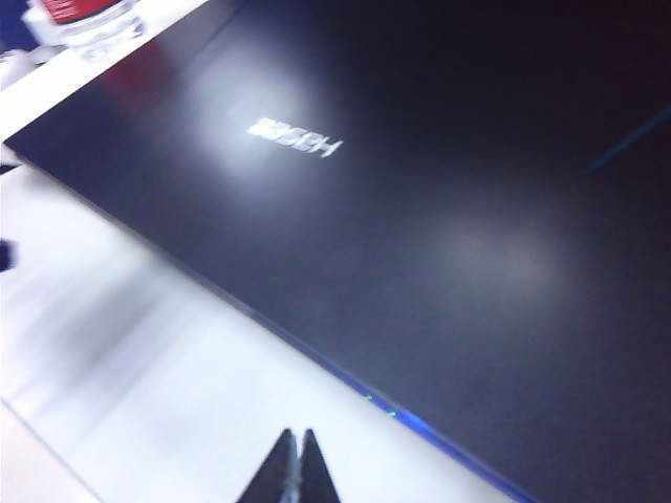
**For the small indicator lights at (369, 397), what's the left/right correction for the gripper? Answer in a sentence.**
The off-center distance of the small indicator lights at (369, 397) from the gripper centerline is 16 mm right.

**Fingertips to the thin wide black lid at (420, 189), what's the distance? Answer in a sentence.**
From the fingertips, the distance to the thin wide black lid at (420, 189) comes to 110 mm.

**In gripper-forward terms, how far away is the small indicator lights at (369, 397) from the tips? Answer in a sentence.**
Depth-wise, along the approach, the small indicator lights at (369, 397) lie in front of the fingers by 34 mm.

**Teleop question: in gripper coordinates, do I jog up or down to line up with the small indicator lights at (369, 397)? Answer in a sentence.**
In the end effector's frame, the vertical direction toward the small indicator lights at (369, 397) is down.

